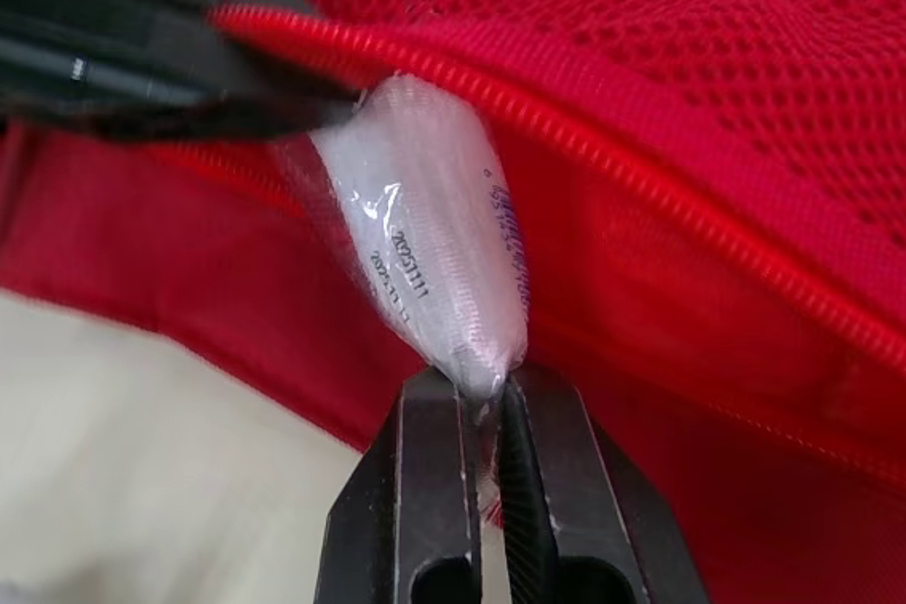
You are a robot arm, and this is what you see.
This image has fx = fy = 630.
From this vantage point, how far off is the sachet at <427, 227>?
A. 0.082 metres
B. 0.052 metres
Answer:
A
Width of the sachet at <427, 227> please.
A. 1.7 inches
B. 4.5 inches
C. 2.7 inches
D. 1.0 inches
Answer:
D
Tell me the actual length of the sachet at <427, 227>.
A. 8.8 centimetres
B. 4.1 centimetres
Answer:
B
